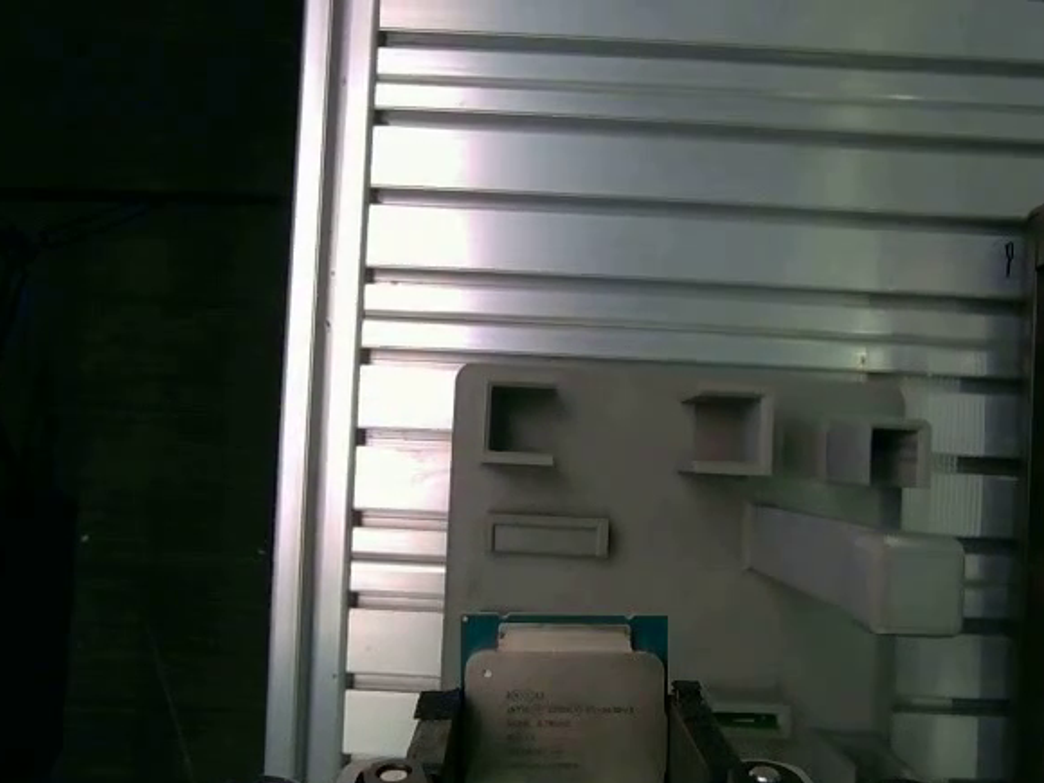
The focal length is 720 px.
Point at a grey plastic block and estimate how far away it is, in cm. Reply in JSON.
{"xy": [893, 580], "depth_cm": 20.3}
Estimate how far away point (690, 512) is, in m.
0.343
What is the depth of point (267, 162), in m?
1.190
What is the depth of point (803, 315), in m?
0.352
